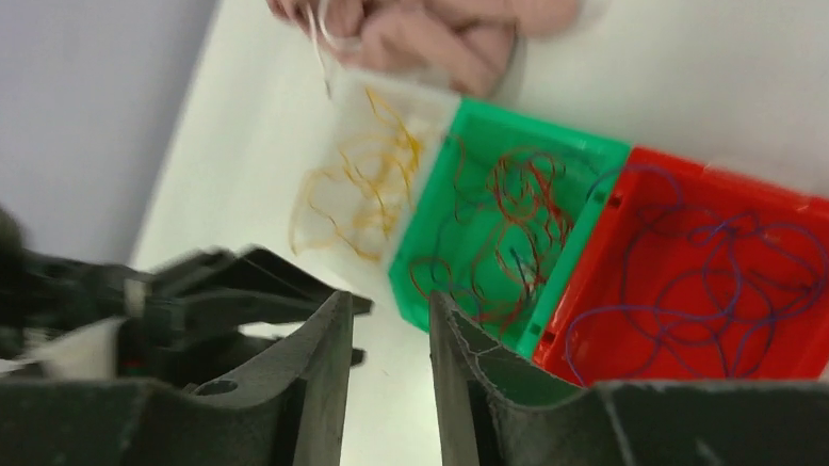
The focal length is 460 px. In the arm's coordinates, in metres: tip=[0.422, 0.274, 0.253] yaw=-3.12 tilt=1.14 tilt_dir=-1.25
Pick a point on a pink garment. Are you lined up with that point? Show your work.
Pink garment: pixel (446, 29)
Where the gripper would land, going straight down: (534, 308)
Error right in the picture ≈ -0.064 m
Error up in the picture ≈ 0.227 m
Picture right, in the arm's axes = (cos(yaw), sin(yaw)) = (cos(-3.12), sin(-3.12)) = (-1.000, -0.022)
Picture up, in the arm's axes = (-sin(yaw), cos(yaw)) = (0.022, -1.000)
Move = error right × picture right + error up × picture up = -0.064 × (-1.000, -0.022) + 0.227 × (0.022, -1.000) = (0.069, -0.226) m
Goal = tip + move = (0.422, 0.274) + (0.069, -0.226) = (0.491, 0.048) m
Length of the move = √(0.069² + (-0.226)²) = 0.236 m
Lined up (within 0.02 m)? 0.236 ≥ 0.02, so no
